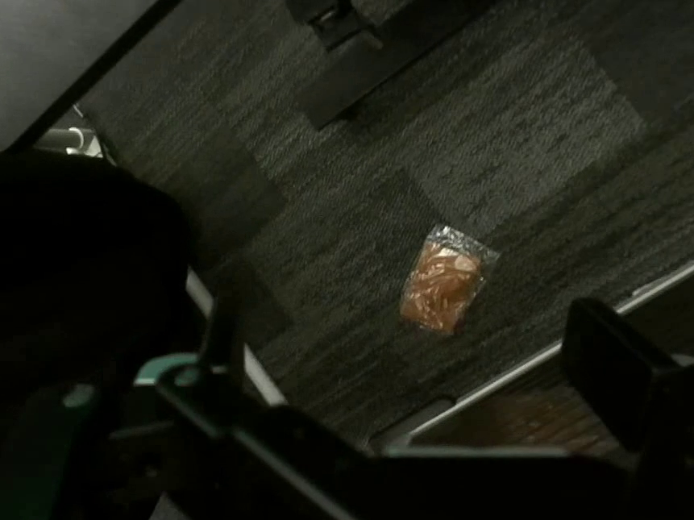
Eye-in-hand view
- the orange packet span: 7.5 inches.
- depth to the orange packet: 42.7 inches.
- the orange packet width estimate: 4.9 inches.
